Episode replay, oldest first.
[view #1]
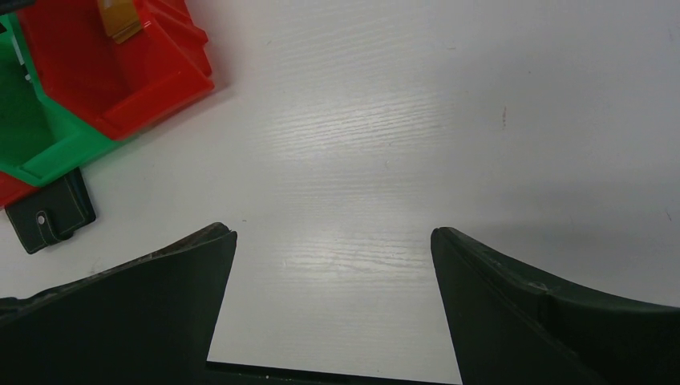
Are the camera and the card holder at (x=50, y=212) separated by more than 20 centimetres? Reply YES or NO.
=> YES
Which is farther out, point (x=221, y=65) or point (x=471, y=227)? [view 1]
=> Point (x=221, y=65)
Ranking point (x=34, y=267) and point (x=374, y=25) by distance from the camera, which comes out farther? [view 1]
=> Point (x=34, y=267)
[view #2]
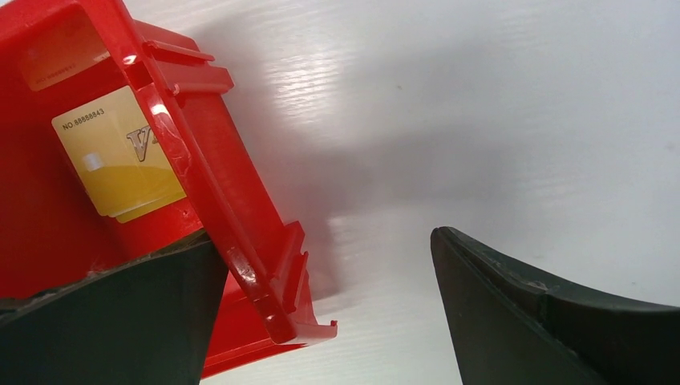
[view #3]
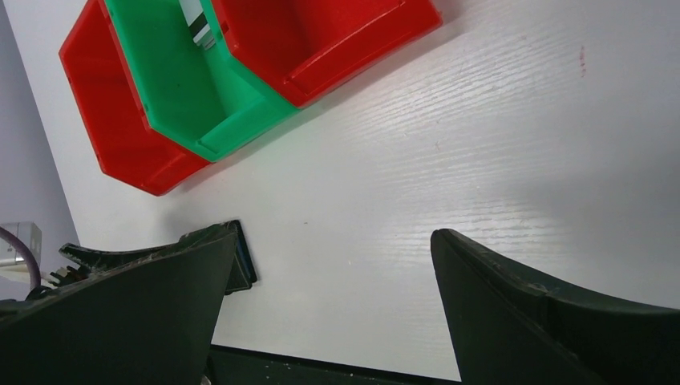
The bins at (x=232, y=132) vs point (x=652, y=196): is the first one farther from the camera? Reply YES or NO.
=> YES
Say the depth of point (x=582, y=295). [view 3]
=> Approximately 7.4 centimetres
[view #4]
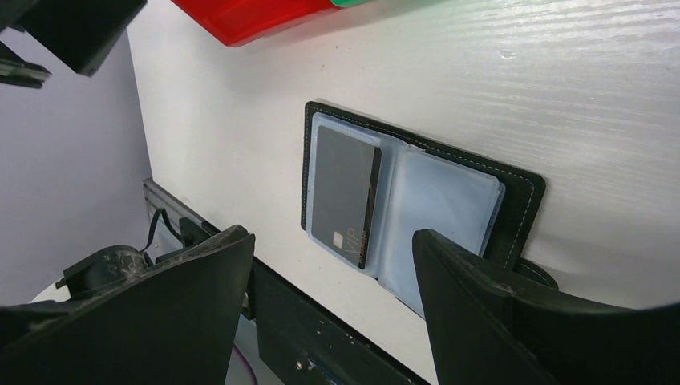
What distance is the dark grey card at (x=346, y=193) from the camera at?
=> Approximately 22.3 centimetres
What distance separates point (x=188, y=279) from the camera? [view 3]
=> Approximately 10.4 centimetres
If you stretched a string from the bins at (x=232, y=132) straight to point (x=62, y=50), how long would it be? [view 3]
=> Approximately 22.8 centimetres
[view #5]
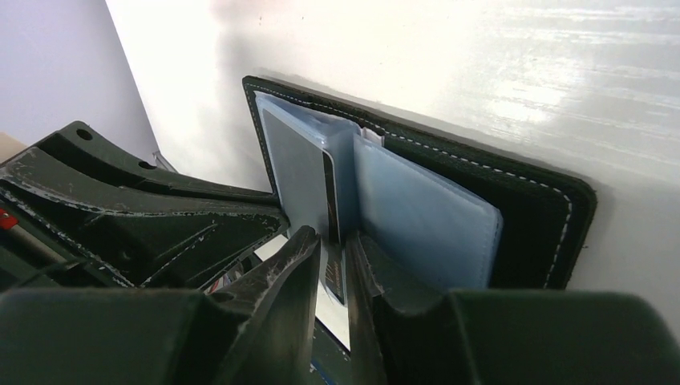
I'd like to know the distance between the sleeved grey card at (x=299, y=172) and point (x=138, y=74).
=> Approximately 44.3 centimetres
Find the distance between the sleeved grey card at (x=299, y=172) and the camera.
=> Approximately 15.3 centimetres
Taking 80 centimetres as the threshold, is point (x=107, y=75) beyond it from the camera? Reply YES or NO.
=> NO
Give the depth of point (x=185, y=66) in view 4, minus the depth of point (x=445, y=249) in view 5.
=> 29.4 centimetres
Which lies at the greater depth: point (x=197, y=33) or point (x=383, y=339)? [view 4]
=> Point (x=197, y=33)
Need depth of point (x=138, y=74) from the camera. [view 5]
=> Approximately 47.7 centimetres
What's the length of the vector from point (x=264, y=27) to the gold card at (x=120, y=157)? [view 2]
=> Approximately 9.9 centimetres
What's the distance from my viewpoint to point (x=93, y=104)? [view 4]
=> Approximately 55.0 centimetres
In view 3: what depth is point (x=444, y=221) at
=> Approximately 25.3 centimetres
